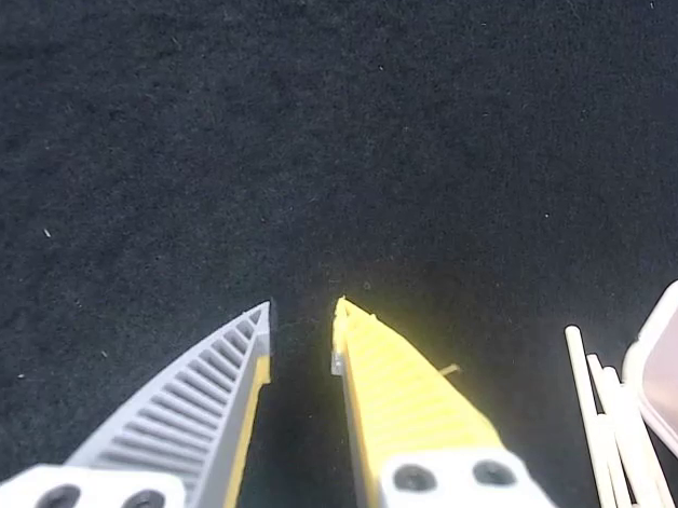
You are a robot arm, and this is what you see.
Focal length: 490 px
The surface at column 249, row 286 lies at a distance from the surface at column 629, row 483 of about 18.5 centimetres.
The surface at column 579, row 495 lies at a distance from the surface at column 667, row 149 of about 16.9 centimetres.
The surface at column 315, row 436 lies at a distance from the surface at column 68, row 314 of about 9.0 centimetres.
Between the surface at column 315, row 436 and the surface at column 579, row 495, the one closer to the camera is the surface at column 315, row 436.
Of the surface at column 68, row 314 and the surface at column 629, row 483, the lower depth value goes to the surface at column 68, row 314.
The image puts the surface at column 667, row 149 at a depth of 24.6 centimetres.
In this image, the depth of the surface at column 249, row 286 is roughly 16.8 centimetres.
